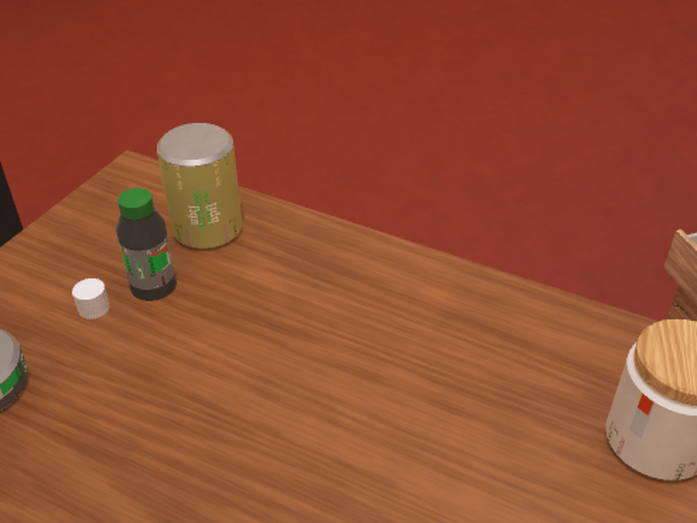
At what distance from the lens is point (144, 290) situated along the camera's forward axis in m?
0.783

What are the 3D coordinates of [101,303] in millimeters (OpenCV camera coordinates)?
(-231, 39, 768)

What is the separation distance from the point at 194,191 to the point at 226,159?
44 mm

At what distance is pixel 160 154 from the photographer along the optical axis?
79.0cm

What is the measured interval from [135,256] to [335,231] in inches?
8.58

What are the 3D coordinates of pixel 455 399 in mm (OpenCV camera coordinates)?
(91, 117, 700)

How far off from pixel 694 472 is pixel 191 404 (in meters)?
0.406

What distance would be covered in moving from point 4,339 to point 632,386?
514 mm

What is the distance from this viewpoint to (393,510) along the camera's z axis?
2.031ft

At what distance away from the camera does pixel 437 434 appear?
26.46 inches

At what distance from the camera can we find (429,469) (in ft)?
2.120

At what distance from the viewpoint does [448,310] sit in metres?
0.781

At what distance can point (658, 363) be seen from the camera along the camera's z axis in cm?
59.1

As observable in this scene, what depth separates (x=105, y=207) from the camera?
2.967 feet
